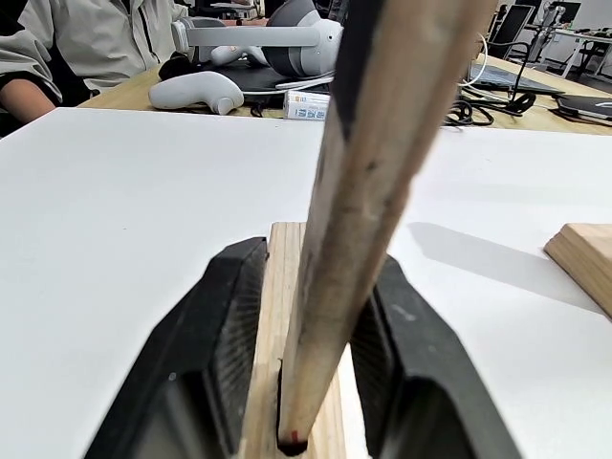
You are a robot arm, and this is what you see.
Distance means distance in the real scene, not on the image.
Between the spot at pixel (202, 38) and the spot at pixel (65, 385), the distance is 20.3 in.
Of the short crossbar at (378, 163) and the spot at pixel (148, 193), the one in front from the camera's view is the short crossbar at (378, 163).
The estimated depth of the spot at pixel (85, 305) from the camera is 6.3 in.
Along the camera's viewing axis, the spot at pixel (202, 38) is 18.3 in out.
